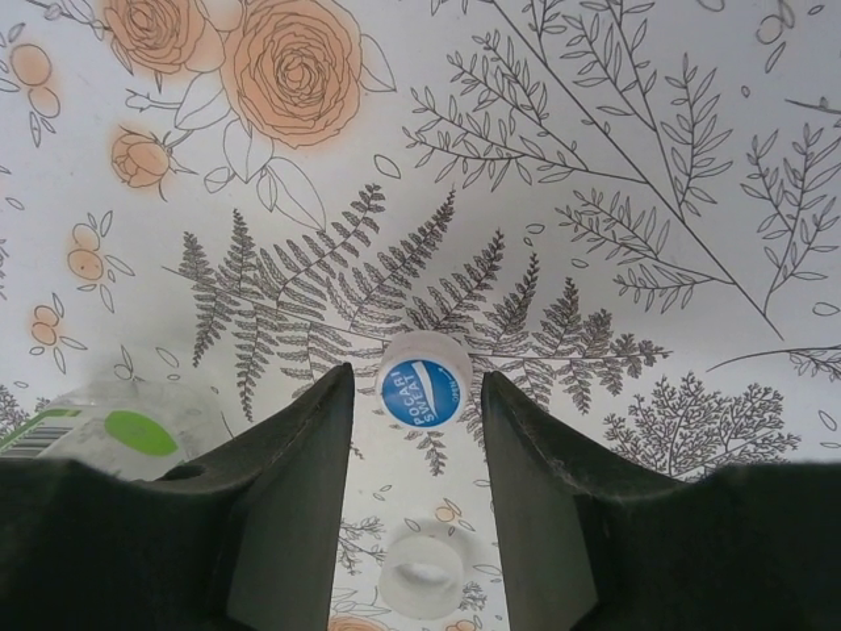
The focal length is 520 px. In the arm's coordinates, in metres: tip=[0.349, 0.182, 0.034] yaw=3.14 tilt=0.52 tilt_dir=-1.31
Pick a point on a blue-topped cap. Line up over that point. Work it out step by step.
Blue-topped cap: at (423, 384)
Spot straight below the gripper: (417, 379)
Offset right in the image ≈ 0.002 m
Offset up in the image ≈ -0.001 m
Image right, in the arm's axes = (cos(yaw), sin(yaw)) = (cos(3.14), sin(3.14)) = (-1.000, 0.002)
Image up, in the arm's axes = (-sin(yaw), cos(yaw)) = (-0.002, -1.000)
Move = offset right · image right + offset up · image up = 0.002 · (-1.000, 0.002) + (-0.001) · (-0.002, -1.000) = (-0.002, 0.001) m
Target = tip + move = (0.349, 0.182) + (-0.002, 0.001) = (0.347, 0.183) m
Distance to move = √((-0.002)² + 0.001²) = 0.002 m
Lined up already (within 0.02 m)? 0.002 < 0.02, so yes
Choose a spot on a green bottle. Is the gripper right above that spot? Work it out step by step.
Green bottle: at (107, 431)
Spot straight below the gripper: (417, 379)
Offset right in the image ≈ -0.093 m
Offset up in the image ≈ -0.018 m
Image right, in the arm's axes = (cos(yaw), sin(yaw)) = (cos(3.14), sin(3.14)) = (-1.000, 0.002)
Image up, in the arm's axes = (-sin(yaw), cos(yaw)) = (-0.002, -1.000)
Move = offset right · image right + offset up · image up = -0.093 · (-1.000, 0.002) + (-0.018) · (-0.002, -1.000) = (0.093, 0.018) m
Target = tip + move = (0.349, 0.182) + (0.093, 0.018) = (0.442, 0.200) m
Distance to move = √(0.093² + 0.018²) = 0.095 m
Lined up (within 0.02 m)? 0.095 ≥ 0.02, so no
